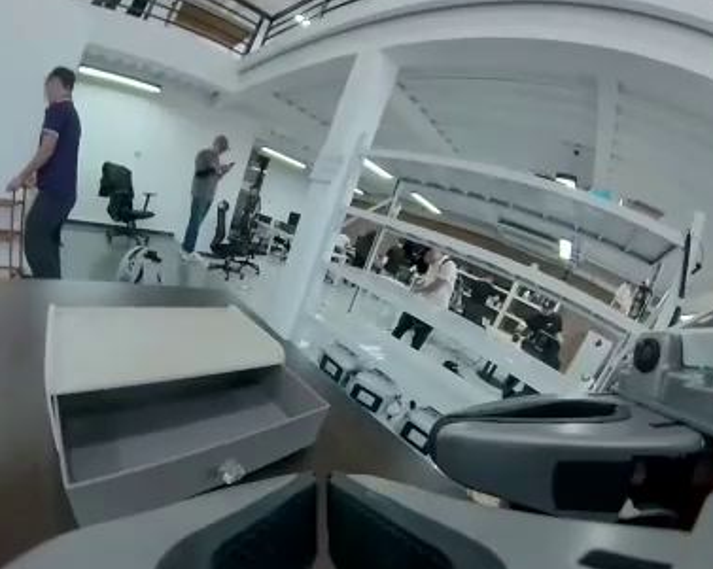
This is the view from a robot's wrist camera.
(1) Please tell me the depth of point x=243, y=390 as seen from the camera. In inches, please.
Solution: I'd estimate 14 in.
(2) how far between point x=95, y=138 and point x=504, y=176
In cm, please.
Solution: Close to 546 cm.
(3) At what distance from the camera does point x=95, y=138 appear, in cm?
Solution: Maybe 330 cm.
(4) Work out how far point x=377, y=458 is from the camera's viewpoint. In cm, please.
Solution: 33 cm or so.
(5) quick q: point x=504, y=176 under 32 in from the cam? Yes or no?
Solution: No
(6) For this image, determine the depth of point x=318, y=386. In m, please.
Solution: Estimated at 0.45 m.
